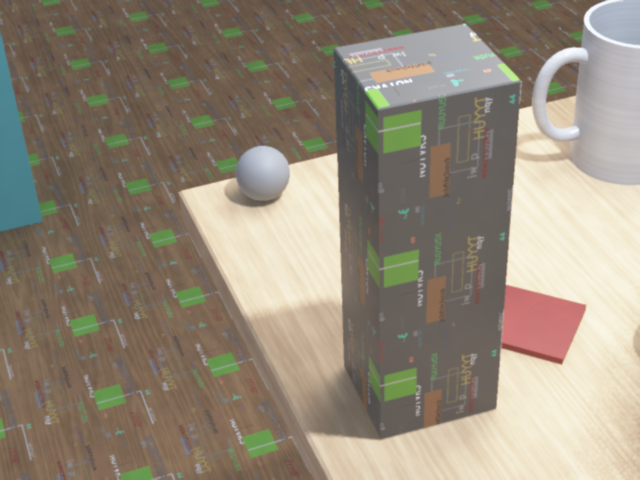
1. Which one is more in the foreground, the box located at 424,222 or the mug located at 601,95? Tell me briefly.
Going with the box.
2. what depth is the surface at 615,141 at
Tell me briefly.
Close to 83.2 cm.
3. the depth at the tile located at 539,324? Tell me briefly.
Close to 72.4 cm.
